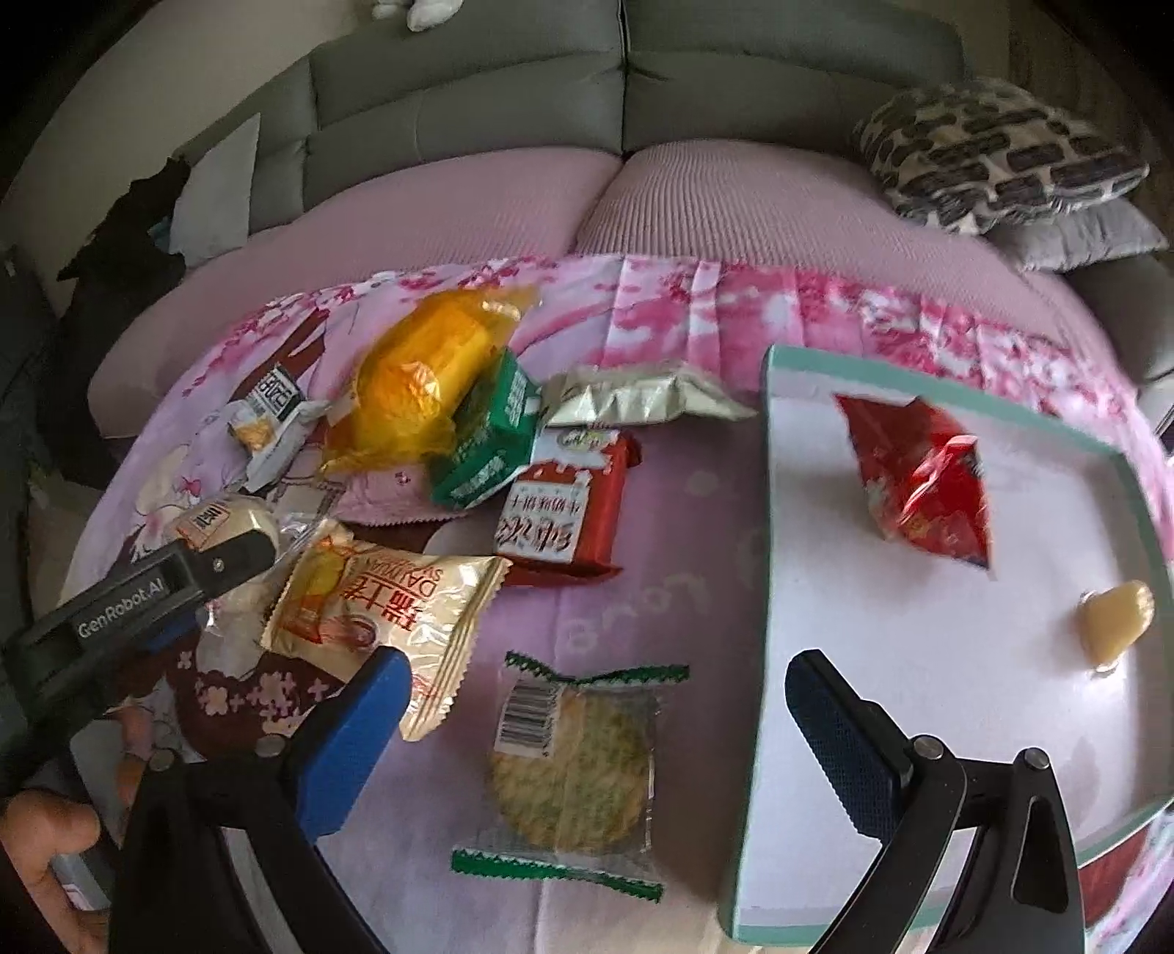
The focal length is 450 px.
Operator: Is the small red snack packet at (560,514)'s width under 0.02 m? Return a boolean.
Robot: False
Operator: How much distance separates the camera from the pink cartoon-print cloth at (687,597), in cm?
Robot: 16 cm
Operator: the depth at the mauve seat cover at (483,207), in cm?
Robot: 44 cm
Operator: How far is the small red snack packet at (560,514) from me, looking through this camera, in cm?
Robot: 16 cm
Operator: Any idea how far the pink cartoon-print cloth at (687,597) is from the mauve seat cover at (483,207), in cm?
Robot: 52 cm
